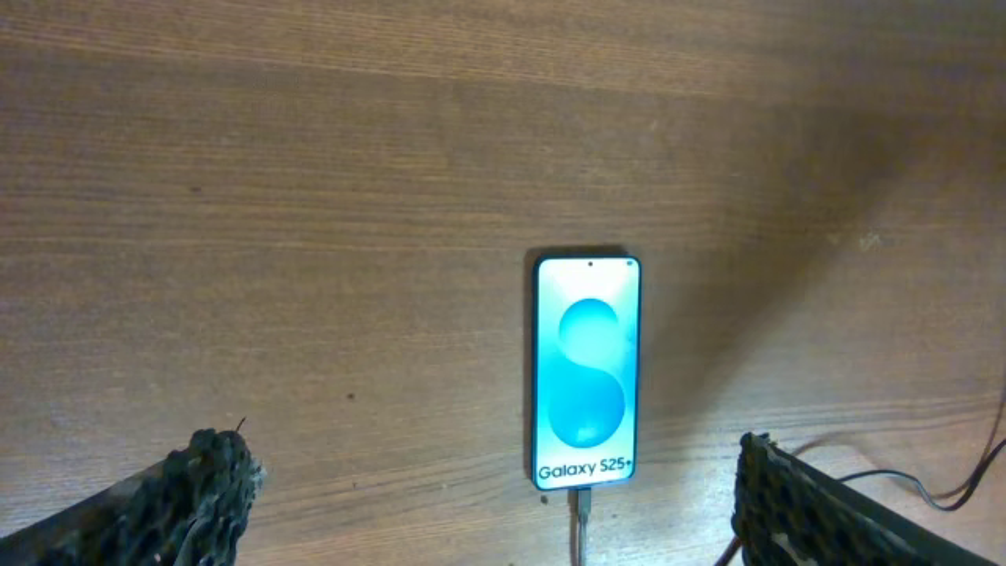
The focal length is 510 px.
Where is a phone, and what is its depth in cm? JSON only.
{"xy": [588, 288], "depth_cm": 33.7}
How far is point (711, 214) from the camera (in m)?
0.370
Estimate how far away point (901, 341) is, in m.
0.434
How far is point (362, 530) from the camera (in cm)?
31.9
